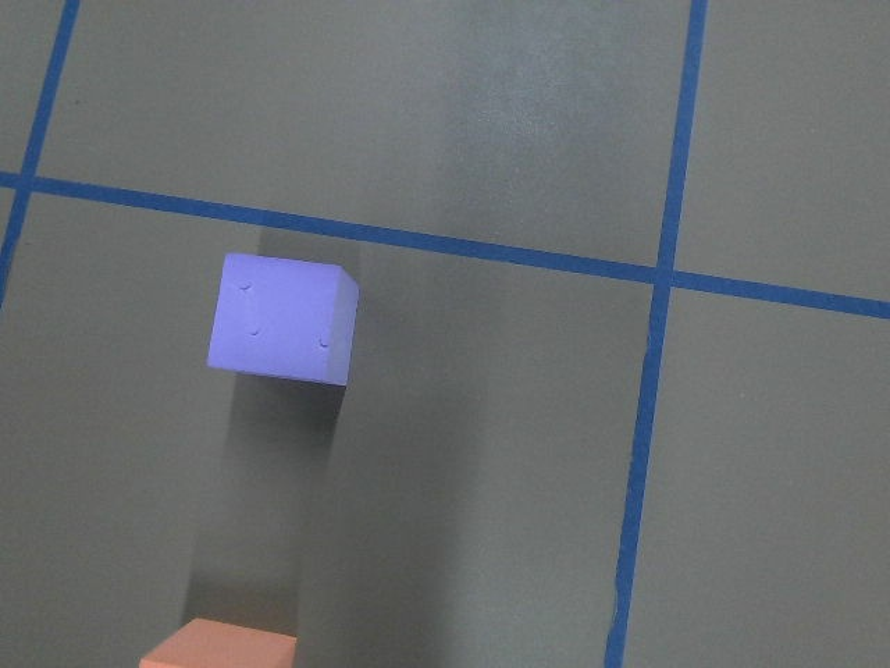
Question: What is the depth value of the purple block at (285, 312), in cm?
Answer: About 33.0 cm

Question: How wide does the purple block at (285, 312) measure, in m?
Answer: About 0.075 m

